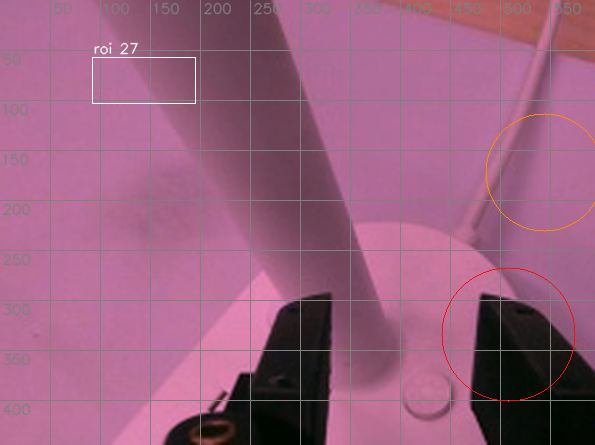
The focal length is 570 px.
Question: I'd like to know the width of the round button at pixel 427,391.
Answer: 1.3 centimetres

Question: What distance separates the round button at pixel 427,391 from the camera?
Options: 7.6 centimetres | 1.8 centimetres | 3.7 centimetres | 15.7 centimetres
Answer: 15.7 centimetres

